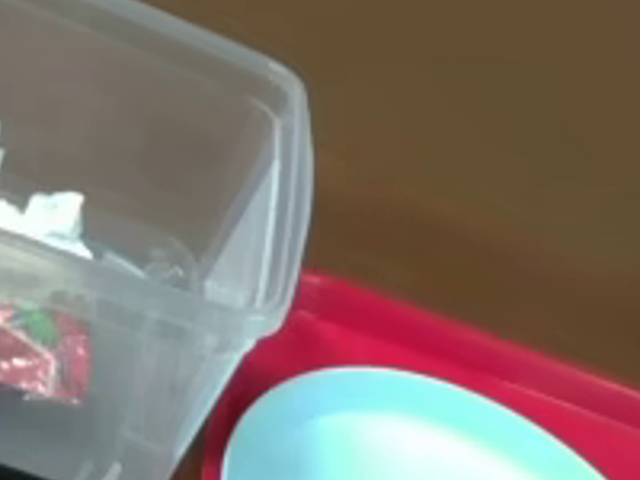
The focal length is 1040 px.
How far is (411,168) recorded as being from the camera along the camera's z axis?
2.050ft

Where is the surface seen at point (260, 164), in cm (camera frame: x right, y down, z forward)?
(-2.2, -2.8, 39.8)

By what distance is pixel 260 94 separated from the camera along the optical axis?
0.401 meters

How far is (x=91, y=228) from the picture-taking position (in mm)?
434

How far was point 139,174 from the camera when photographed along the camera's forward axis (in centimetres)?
42.3

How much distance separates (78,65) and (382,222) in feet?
0.748

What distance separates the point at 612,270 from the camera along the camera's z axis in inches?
26.06

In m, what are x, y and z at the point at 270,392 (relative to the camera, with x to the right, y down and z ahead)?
(-0.018, 0.056, 0.381)

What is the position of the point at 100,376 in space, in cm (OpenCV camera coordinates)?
(-5.5, 3.4, 25.9)

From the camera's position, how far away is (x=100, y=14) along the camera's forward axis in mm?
392

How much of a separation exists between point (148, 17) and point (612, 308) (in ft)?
1.145

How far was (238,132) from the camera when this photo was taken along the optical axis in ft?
1.346

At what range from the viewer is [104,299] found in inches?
9.66

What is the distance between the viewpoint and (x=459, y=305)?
1.775 feet

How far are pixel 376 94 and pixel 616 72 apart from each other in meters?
0.137
